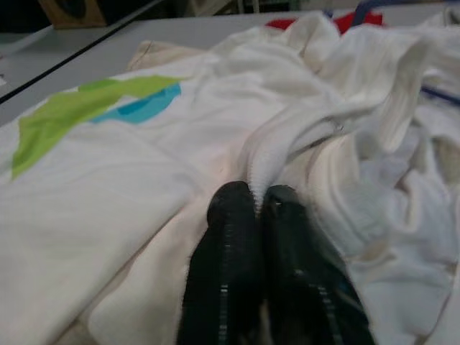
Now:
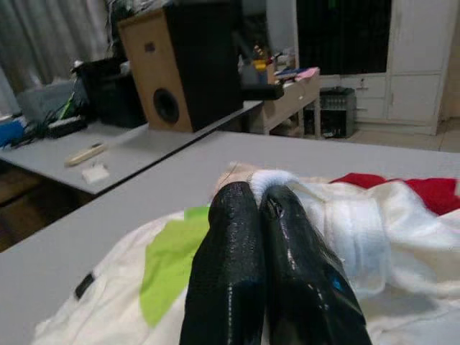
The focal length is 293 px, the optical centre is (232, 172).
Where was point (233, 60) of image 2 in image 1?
out of view
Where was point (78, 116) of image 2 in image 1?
out of view
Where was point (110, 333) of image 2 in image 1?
out of view
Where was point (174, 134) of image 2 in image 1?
[84, 31]
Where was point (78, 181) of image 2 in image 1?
out of view
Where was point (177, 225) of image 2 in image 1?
[66, 96]
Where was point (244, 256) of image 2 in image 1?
on the gripper
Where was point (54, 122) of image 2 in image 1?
out of view
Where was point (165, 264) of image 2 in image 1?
[45, 134]
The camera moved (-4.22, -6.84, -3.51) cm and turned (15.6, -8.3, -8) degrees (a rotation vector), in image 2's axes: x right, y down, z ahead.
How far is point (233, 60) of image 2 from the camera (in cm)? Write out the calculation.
Same point in image 1: out of view, so can't triangulate
Depth by eye ~ 95.2 cm
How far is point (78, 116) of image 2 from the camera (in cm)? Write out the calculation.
Same point in image 1: out of view, so can't triangulate
Depth by eye ~ 115.1 cm
